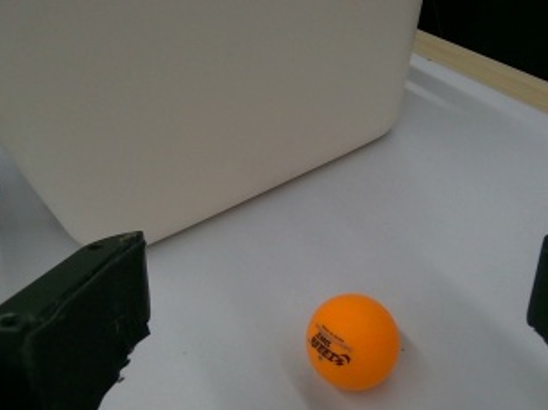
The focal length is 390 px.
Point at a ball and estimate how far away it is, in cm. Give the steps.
Position in the image: (353, 342)
Edges: (353, 294), (353, 391)
Size in the image = 391 − 294 = 97 px
Physical size ≈ 3.8 cm
Depth = focal length × physical size ÷ size in the image = 390 × 3.8 ÷ 97 = 15.3 cm
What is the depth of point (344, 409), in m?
0.168
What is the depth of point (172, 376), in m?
0.182
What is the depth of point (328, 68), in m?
0.219
